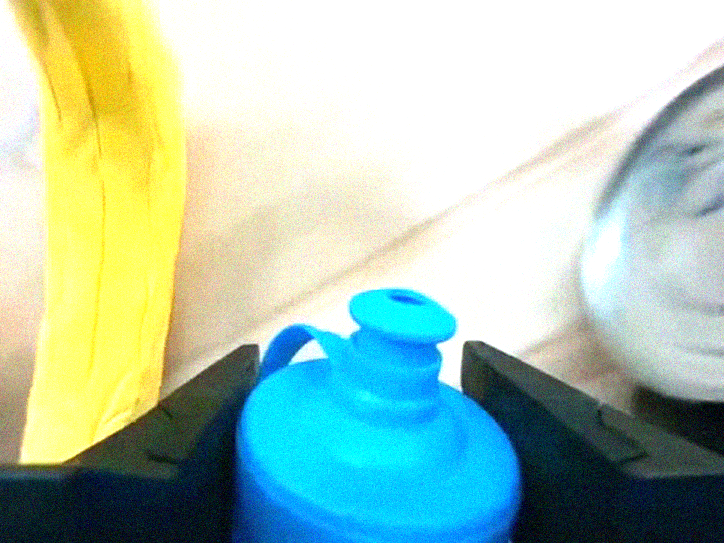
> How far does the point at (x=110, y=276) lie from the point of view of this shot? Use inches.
5.0
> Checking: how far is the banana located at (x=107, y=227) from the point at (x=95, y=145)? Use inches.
0.9
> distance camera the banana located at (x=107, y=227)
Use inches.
4.9
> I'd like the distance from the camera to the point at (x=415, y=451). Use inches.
2.8
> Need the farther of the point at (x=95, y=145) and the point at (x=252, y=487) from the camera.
point at (x=95, y=145)
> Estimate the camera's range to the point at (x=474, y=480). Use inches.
2.8
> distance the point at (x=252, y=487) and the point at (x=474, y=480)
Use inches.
1.2
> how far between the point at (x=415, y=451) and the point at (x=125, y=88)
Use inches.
3.8
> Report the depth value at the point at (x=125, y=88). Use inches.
4.1
